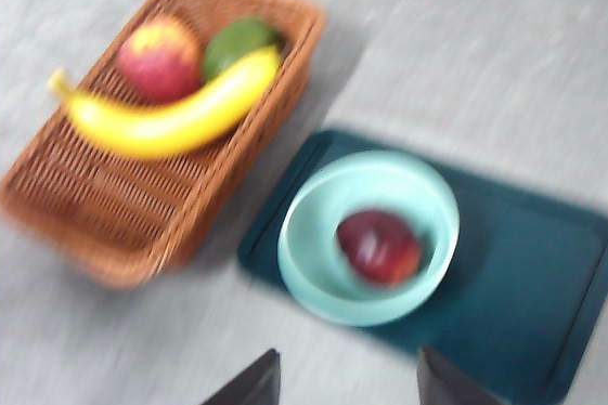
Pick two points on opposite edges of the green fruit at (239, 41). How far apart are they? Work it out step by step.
Real size ≈ 6.8 cm
Endpoints: (201, 62), (269, 25)
Apparent size = √((269 − 201)² + (62 − 25)²) = 77 px
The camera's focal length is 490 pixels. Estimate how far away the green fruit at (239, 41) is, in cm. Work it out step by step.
Depth = focal length × real size ÷ apparent size = 490 × 6.8 ÷ 77 = 43.3 cm
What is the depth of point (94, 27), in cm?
57.9
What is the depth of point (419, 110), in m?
0.431
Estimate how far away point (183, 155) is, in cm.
45.4
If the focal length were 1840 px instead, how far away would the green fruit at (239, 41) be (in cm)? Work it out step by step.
Depth = focal length × real size ÷ apparent size = 1840 × 6.8 ÷ 77 = 162.5 cm
